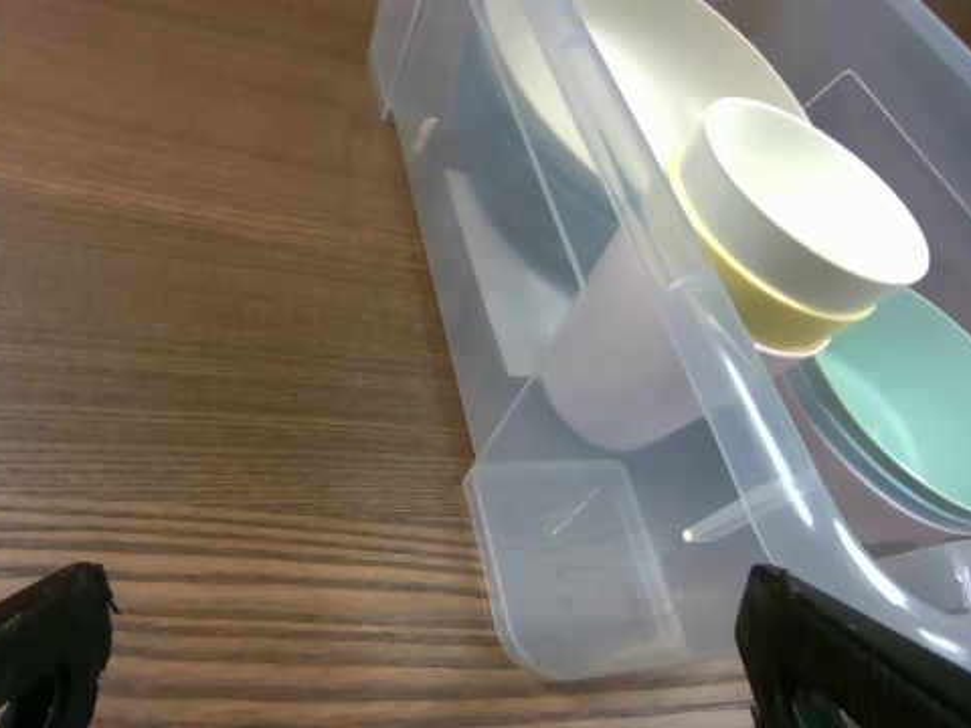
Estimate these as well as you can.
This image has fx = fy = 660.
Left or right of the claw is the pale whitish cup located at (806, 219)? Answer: Right.
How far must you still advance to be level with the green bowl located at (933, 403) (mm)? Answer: 186 mm.
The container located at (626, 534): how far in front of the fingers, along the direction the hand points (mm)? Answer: 59 mm.
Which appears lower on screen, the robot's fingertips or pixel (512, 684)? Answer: Pixel (512, 684).
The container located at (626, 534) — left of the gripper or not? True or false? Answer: False.
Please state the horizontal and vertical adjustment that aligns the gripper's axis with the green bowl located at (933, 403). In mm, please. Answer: 227 mm right and 72 mm down.
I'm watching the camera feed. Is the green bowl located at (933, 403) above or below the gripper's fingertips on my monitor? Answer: Above.
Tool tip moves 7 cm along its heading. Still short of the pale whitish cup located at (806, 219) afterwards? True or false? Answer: True.
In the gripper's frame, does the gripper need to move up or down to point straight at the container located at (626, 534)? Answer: Down.
